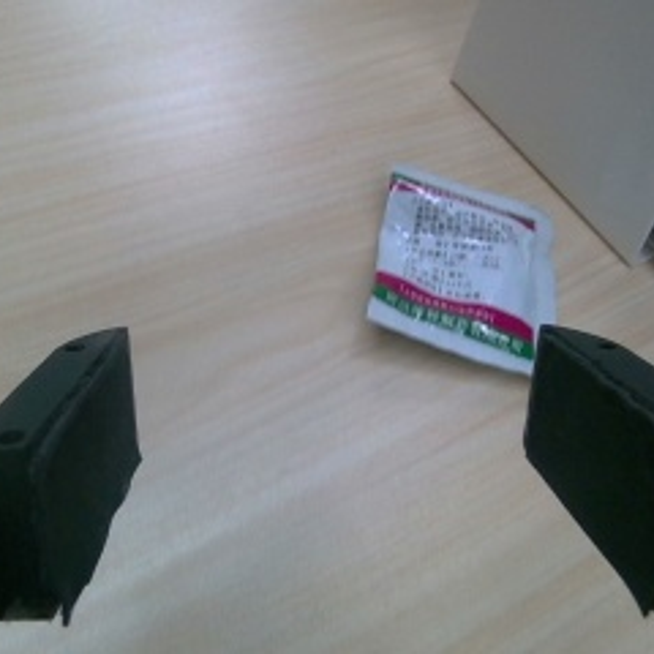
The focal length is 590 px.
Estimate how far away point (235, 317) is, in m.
0.196
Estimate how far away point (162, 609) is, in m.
0.148
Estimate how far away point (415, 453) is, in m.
0.178
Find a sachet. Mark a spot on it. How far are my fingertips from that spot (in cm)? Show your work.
Where the fingertips would meet: at (329, 361), depth ≈ 11.2 cm
Sachet: at (461, 265), depth ≈ 20.7 cm
Forward = object depth − fingertip depth = 20.7 − 11.2 = 9.5 cm
Right of the fingertips ≈ 5.6 cm
Down from the fingertips ≈ -2.8 cm
Straight-line distance = √(forward² + right² + down²) = √(9.5² + 5.6² + (-2.8)²) = 11.4 cm
